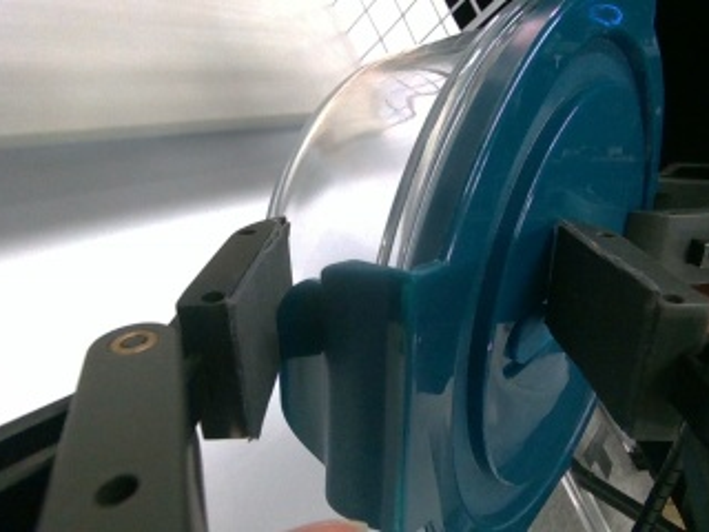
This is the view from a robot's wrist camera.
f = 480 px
Question: nearer the camera? the surface at 450,479 or the surface at 65,220
Return JSON.
Answer: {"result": "surface at 450,479"}

Question: nearer the camera? the surface at 25,58 or the surface at 408,187
Return JSON.
Answer: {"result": "surface at 408,187"}

Question: nearer the camera? the surface at 227,224 or the surface at 284,136
Return JSON.
Answer: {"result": "surface at 227,224"}

Question: i need the depth for the surface at 550,287
I need it in cm. Round it. Return JSON.
Answer: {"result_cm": 11}

Question: Please estimate how far the surface at 408,187 lies from the surface at 25,58. I need it in cm. Round it. Return JSON.
Answer: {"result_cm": 23}

Question: Could you tell me how far apart the surface at 450,479 and the surface at 550,287 really are? I need it in cm. Round it. Return JSON.
Answer: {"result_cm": 5}

Question: Kindly provide the distance between the surface at 284,136 and the surface at 65,220. I need it in cm. Round it. Return JSON.
Answer: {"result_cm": 15}

